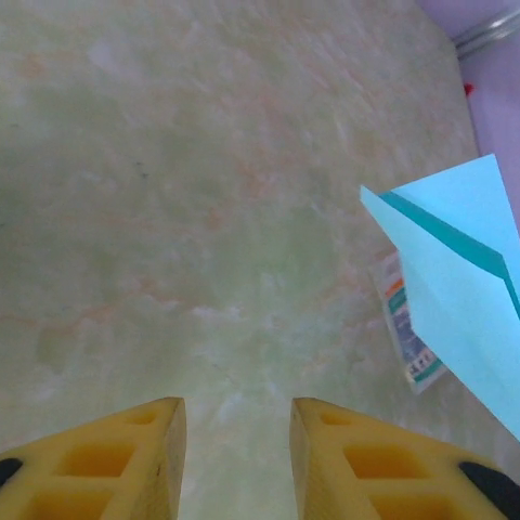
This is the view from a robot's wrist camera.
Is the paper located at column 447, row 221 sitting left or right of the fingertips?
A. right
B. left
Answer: A. right
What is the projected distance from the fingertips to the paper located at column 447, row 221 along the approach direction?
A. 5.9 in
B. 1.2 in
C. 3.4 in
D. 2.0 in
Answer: A. 5.9 in
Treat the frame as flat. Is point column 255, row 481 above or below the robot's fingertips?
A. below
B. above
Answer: A. below
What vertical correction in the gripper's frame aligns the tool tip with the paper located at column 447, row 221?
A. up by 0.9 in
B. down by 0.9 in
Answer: B. down by 0.9 in
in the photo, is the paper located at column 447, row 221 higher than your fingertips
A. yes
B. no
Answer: A. yes
